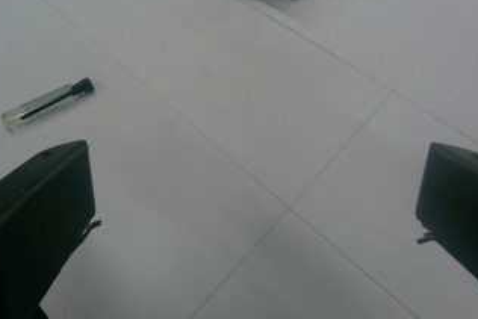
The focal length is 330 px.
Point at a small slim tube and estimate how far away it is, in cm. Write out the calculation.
Pixel: (67, 96)
Edge pixels: (4, 124), (90, 83)
Apparent size = √((90 - 4)² + (124 - 83)²) = 95 px
True size ≈ 5.2 cm
Distance = focal length × true size / apparent size = 330 × 5.2 / 95 = 18.1 cm
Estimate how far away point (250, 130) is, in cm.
18.1
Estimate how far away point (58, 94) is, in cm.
19.0
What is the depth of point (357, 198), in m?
0.160
